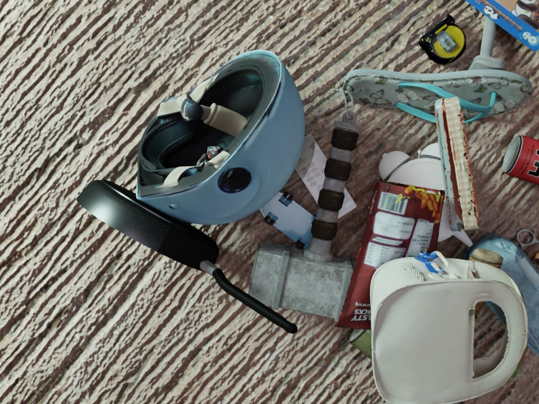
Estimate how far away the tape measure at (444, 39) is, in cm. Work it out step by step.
Edge pixels: (428, 57), (461, 28)
Real size across the line of sight ≈ 6.6 cm
Size in the image = √((461 - 428)² + (57 - 28)²) = 44 px
Focal length ≈ 520 px
Depth = focal length × real size / size in the image = 520 × 6.6 / 44 = 78.0 cm
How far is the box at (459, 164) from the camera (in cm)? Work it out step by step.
Edge pixels: (445, 98), (465, 230)
Real size across the line of sight ≈ 18.1 cm
Size in the image = √((465 - 445)² + (230 - 98)²) = 134 px
Depth = focal length × real size / size in the image = 520 × 18.1 / 134 = 70.2 cm
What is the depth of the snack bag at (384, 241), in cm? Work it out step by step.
Edge pixels: (409, 185), (369, 329)
Real size across the line of sight ≈ 20.2 cm
Size in the image = √((409 - 369)² + (329 - 185)²) = 149 px
Depth = focal length × real size / size in the image = 520 × 20.2 / 149 = 70.5 cm
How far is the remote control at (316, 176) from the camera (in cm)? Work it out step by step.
Edge pixels: (304, 137), (351, 210)
Real size across the line of sight ≈ 13.5 cm
Size in the image = √((351 - 304)² + (210 - 137)²) = 87 px
Depth = focal length × real size / size in the image = 520 × 13.5 / 87 = 80.7 cm
